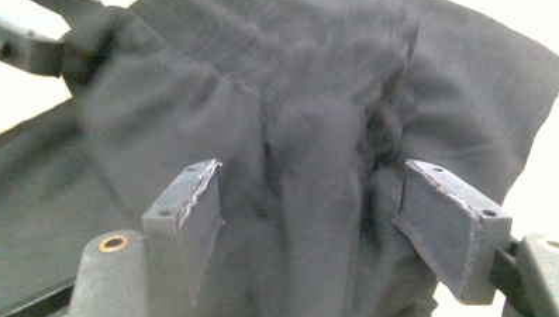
Looking through the camera, the surface at x=445, y=209 is about 8.1 cm away.
Measured from the camera, the surface at x=480, y=176 is 14.3 cm away.
The distance from the camera to the surface at x=325, y=299 exceeds that to the surface at x=438, y=235 by 2.0 cm.
When the surface at x=173, y=230 and the surface at x=349, y=209 are compared by distance to the camera, the closer is the surface at x=173, y=230.
The Euclidean distance from the surface at x=438, y=235 to the surface at x=349, y=209 measures 4.2 cm.
